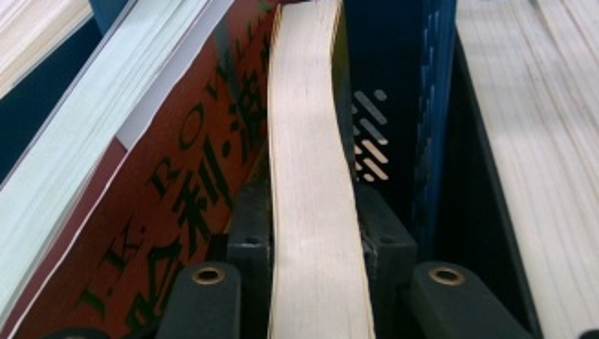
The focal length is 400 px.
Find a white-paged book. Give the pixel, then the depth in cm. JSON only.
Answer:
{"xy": [0, 233], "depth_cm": 6.4}

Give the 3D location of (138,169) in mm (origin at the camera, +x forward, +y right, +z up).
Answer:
(78, -33, 0)

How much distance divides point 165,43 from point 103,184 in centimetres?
3.9

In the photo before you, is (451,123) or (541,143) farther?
(451,123)

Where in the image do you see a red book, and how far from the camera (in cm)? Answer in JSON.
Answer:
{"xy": [184, 178], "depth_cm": 9.3}

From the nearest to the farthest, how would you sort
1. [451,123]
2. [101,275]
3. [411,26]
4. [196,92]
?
[101,275]
[196,92]
[451,123]
[411,26]

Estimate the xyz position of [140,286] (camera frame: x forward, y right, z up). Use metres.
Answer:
(0.080, -0.034, -0.025)

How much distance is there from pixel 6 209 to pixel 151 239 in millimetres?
28

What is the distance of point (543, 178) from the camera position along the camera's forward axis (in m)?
0.091

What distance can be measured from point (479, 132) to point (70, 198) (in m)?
0.090

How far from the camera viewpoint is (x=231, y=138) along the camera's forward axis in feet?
0.370

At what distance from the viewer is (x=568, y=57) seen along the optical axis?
112 millimetres

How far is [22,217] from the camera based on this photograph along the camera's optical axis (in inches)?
2.59

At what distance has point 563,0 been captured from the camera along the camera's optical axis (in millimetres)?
126

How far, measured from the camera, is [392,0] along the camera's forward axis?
0.178 metres

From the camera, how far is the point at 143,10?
0.102 m

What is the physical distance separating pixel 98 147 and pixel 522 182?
3.52 inches

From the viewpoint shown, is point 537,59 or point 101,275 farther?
point 537,59

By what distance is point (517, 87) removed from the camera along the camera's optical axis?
10.9 centimetres

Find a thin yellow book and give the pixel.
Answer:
[314, 233]

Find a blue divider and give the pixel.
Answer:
[431,105]
